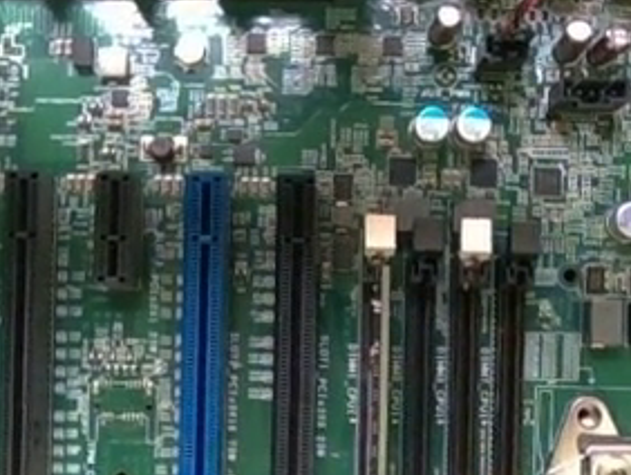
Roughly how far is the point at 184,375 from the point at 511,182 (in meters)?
0.087

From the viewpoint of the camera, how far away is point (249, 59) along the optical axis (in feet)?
0.688

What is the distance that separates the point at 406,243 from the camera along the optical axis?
20.1 cm

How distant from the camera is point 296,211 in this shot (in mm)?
197

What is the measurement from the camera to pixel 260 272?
0.672 feet

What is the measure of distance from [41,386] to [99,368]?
14 mm

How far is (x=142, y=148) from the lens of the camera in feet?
0.682

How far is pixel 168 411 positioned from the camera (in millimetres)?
202

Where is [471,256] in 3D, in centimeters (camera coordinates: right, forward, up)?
(3.3, 18.7, -0.4)

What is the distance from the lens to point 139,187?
0.204 metres

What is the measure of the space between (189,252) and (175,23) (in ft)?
0.182

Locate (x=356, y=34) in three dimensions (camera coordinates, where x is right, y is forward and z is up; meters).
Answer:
(0.010, 0.210, 0.047)

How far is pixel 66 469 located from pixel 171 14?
0.358ft

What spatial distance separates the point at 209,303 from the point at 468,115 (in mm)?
71

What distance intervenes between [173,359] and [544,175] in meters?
0.096

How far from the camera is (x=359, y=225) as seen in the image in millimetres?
205

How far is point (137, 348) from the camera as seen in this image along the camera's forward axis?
203 millimetres

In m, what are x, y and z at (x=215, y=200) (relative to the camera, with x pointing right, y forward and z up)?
(-0.022, 0.197, 0.008)

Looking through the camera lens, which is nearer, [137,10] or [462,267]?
[462,267]
